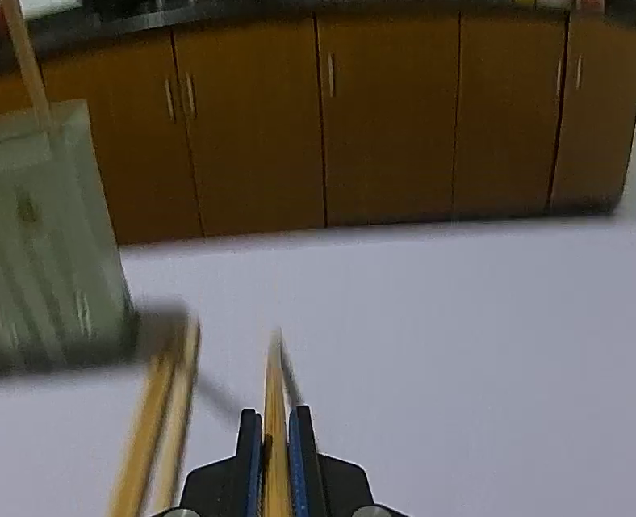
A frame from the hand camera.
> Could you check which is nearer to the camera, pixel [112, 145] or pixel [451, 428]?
Pixel [451, 428]
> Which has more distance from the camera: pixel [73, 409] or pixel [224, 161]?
Pixel [224, 161]
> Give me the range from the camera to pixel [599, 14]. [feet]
4.3 ft
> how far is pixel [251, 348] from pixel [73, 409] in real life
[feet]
0.4 ft
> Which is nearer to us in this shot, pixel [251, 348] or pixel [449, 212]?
Pixel [251, 348]
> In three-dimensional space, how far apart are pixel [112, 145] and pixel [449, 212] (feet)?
3.5 ft
